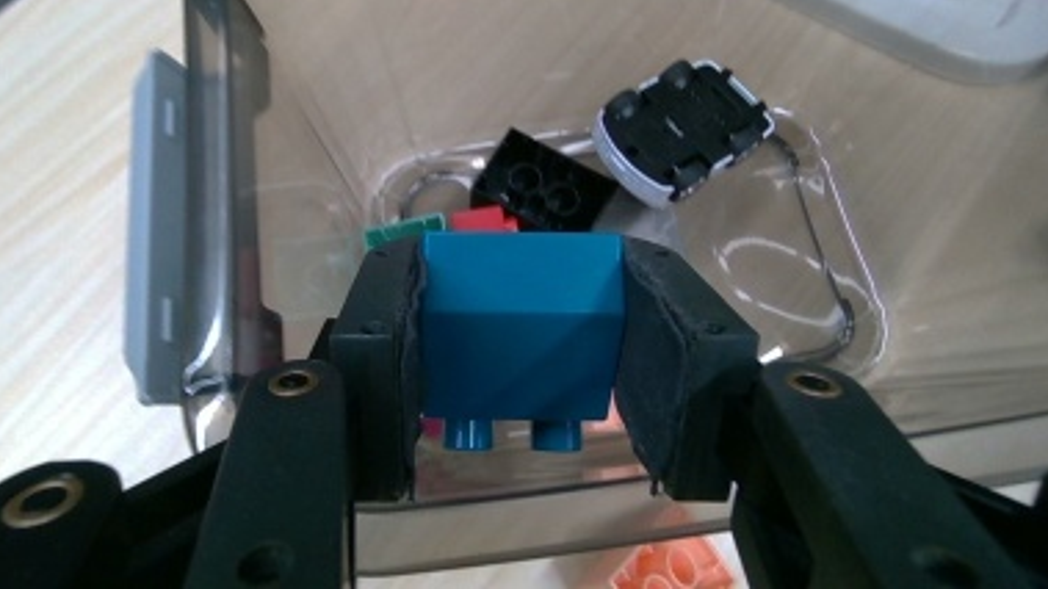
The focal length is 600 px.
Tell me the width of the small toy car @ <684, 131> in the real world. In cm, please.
about 4 cm
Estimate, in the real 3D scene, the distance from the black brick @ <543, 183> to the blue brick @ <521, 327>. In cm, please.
about 14 cm
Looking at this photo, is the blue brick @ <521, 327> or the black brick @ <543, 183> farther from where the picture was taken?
the black brick
